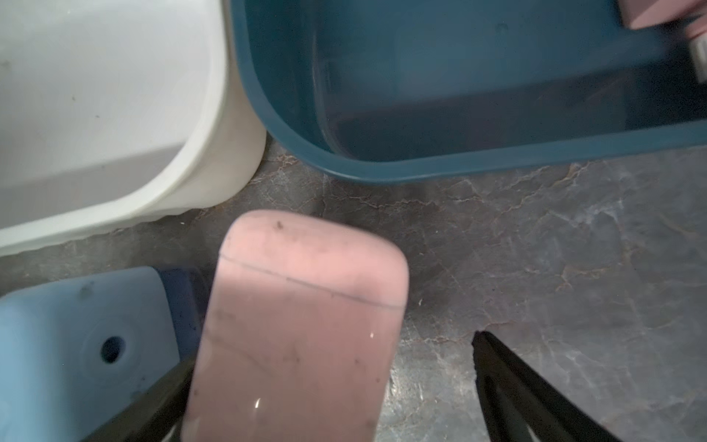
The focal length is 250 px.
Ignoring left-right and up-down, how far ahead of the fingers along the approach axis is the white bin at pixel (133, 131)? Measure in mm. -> 98 millimeters
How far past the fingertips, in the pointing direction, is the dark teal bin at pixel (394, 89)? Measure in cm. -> 9.5 centimeters
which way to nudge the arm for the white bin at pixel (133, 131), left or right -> left
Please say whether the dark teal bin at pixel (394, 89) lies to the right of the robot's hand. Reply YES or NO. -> YES
